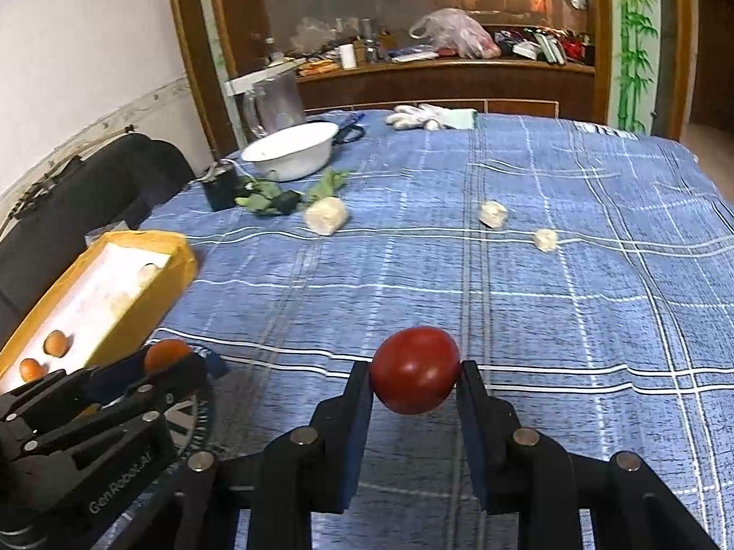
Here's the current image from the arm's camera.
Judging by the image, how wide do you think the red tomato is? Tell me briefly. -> Edge to edge, the red tomato spans 1 inch.
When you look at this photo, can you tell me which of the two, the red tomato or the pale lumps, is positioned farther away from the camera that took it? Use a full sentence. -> Ranking the red tomato and the pale lumps by depth, the farther comes out as the pale lumps.
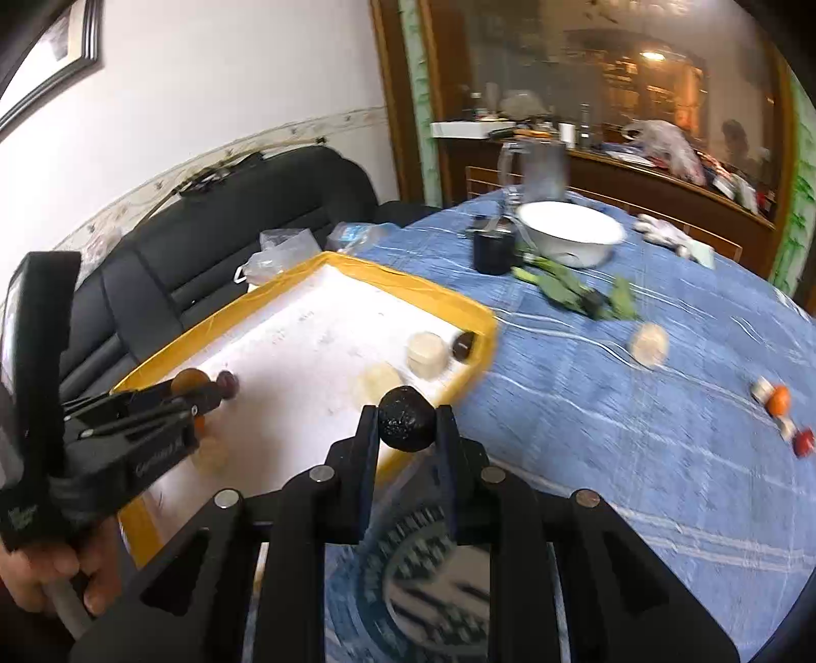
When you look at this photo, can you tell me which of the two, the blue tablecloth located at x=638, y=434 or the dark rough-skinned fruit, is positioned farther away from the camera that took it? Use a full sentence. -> Ranking the blue tablecloth and the dark rough-skinned fruit by depth, the farther comes out as the blue tablecloth.
